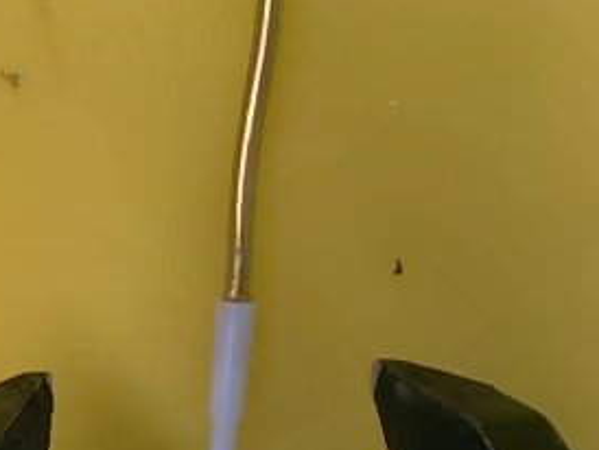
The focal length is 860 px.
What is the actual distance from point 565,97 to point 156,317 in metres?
0.063

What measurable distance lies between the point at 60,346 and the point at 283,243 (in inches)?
1.34

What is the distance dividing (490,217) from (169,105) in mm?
47

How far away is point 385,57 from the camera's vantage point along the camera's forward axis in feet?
0.395

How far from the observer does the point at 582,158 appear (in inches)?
4.94

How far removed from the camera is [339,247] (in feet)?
0.396

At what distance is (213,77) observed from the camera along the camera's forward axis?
0.383 ft

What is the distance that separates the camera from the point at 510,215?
0.408 ft

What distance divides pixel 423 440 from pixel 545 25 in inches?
2.46

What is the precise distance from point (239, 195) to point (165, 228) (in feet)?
0.036

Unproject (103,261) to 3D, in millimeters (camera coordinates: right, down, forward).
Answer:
(-27, 5, 116)

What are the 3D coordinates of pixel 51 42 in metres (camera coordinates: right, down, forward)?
(-0.033, -0.025, 0.113)

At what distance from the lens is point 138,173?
0.380 ft

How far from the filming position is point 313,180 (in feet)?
0.392

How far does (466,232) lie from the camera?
0.123m

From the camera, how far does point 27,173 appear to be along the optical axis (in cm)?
11.4

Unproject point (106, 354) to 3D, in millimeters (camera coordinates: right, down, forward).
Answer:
(-27, 18, 116)
